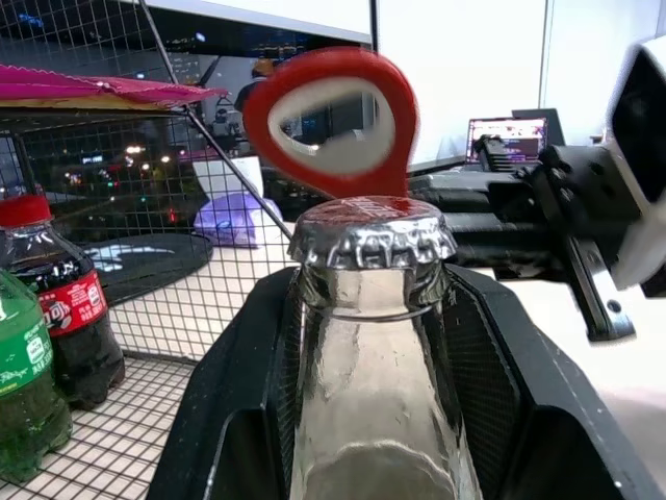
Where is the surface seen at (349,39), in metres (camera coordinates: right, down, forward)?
(0.047, -0.648, 1.264)

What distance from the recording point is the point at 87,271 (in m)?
0.296

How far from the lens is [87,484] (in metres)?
0.240

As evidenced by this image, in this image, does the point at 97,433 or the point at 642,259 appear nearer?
the point at 642,259

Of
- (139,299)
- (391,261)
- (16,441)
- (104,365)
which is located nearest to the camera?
(391,261)

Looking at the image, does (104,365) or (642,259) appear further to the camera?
(104,365)

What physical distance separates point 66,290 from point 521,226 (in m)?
0.283

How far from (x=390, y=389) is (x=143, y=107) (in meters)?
0.231

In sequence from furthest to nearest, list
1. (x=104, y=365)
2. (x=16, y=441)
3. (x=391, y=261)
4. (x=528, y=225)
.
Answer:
(x=104, y=365), (x=16, y=441), (x=528, y=225), (x=391, y=261)

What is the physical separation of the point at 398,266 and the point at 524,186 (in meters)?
0.116

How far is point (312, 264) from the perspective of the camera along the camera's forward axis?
0.249 ft

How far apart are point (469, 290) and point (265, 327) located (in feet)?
0.132

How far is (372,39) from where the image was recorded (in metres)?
1.355

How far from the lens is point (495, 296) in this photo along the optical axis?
0.255ft

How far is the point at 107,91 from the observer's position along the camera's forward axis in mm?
185

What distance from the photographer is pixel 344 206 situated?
0.084 metres

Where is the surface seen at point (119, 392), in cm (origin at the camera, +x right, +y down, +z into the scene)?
(-17.3, 11.5, 32.8)

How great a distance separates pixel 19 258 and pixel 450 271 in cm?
28.8

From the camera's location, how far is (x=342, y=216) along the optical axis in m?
0.078

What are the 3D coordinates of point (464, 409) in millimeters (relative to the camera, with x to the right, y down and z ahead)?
(26, 32, 80)

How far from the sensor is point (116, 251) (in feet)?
2.011

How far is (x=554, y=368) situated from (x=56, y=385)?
0.304 meters

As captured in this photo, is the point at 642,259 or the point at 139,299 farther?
the point at 139,299
